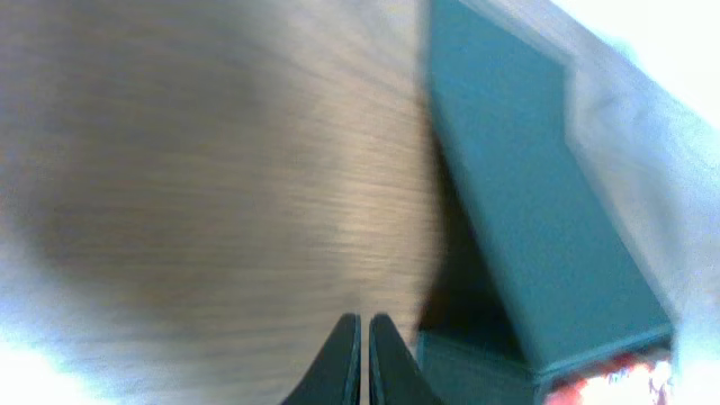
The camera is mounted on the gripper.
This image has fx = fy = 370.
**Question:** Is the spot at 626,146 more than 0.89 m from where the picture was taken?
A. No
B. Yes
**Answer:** A

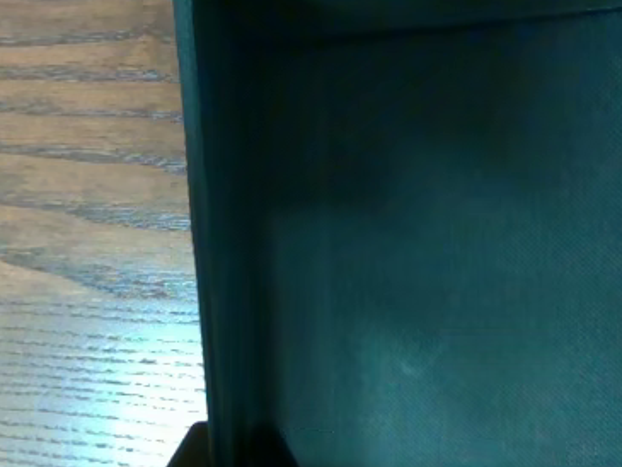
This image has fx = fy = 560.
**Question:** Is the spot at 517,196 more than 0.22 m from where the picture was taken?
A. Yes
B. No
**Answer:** B

